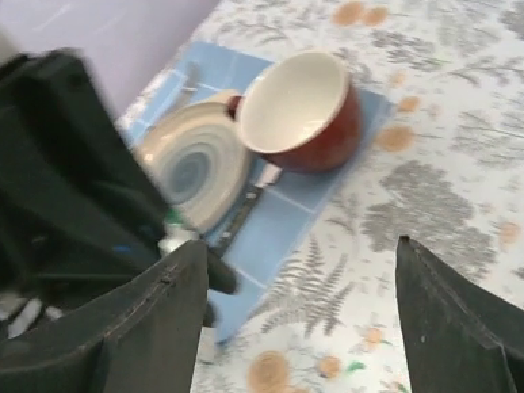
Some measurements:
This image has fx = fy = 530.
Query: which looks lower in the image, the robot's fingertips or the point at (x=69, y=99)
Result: the robot's fingertips
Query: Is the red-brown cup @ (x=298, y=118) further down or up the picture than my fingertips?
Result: up
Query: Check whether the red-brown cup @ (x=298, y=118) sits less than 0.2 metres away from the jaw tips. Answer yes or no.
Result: no
